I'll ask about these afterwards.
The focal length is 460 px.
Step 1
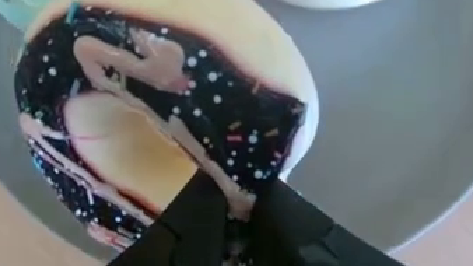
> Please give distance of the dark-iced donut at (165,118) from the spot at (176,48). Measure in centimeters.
1.4
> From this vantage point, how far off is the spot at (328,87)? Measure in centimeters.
15.7
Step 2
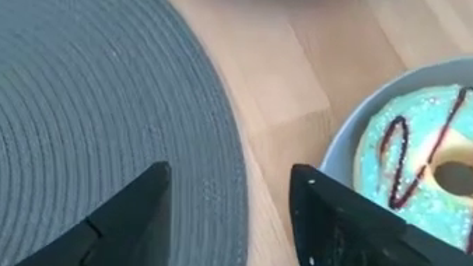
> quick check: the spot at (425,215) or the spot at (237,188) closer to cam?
spot at (425,215)
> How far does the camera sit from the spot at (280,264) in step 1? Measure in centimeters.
7.6
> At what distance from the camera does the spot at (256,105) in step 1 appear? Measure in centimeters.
8.4
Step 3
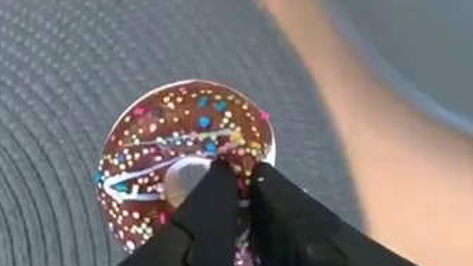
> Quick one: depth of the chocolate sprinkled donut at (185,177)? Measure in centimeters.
10.8
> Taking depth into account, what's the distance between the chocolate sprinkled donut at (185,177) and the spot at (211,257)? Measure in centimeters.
4.6
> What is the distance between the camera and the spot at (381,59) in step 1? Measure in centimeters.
15.7
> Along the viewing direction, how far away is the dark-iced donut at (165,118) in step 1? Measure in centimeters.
8.8
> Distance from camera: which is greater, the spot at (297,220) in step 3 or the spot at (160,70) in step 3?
spot at (160,70) in step 3
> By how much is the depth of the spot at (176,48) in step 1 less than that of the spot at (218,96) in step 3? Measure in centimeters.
3.0
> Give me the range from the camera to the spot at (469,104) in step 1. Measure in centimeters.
14.5
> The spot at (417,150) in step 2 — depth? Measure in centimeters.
19.4
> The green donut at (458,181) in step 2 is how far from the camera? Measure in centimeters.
20.4
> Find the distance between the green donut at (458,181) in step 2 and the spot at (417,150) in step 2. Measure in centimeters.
2.7
